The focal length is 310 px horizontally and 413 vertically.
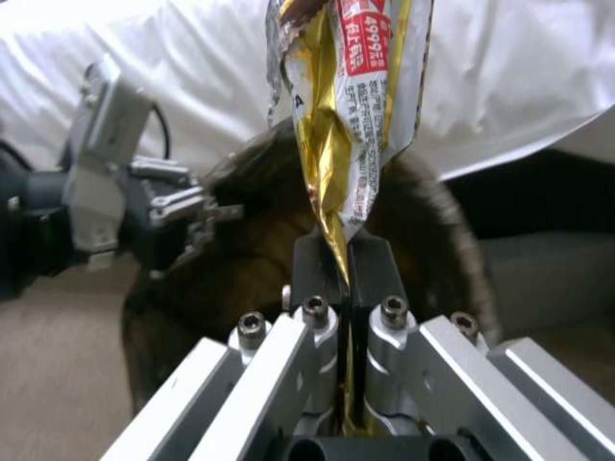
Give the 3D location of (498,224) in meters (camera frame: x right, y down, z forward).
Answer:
(0.329, -0.007, 0.535)

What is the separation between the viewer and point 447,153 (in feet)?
1.34

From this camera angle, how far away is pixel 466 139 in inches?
15.27

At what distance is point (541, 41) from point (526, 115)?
57mm

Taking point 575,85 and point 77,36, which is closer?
point 575,85

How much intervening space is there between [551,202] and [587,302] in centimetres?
21.0

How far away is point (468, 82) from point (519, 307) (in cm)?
40.7

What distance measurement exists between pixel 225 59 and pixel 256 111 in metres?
0.07

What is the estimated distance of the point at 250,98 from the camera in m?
0.46

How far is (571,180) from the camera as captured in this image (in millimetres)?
469

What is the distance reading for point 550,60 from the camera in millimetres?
325

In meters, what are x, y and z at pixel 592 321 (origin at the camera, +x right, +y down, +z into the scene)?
(0.557, 0.136, 0.606)

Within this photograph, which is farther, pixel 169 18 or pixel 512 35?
pixel 169 18

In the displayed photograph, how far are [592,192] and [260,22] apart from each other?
1.753ft

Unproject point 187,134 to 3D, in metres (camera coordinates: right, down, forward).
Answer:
(-0.201, -0.119, 0.521)

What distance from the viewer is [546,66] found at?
328 millimetres

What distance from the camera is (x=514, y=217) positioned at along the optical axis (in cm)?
52.1

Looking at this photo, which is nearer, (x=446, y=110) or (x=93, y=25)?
(x=446, y=110)

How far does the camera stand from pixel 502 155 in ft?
1.25

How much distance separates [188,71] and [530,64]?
0.45 meters

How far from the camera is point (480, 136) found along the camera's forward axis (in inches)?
14.99
